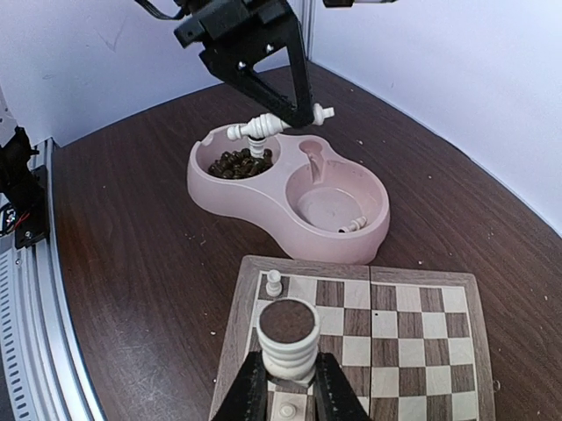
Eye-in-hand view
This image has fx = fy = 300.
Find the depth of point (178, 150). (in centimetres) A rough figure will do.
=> 49 centimetres.
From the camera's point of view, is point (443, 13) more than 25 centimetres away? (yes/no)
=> Yes.
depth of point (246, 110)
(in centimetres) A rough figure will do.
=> 58 centimetres.
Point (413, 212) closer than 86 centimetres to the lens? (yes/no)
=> Yes.
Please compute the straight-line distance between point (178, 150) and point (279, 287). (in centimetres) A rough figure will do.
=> 32 centimetres.
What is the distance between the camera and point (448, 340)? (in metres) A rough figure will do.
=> 0.26 metres.
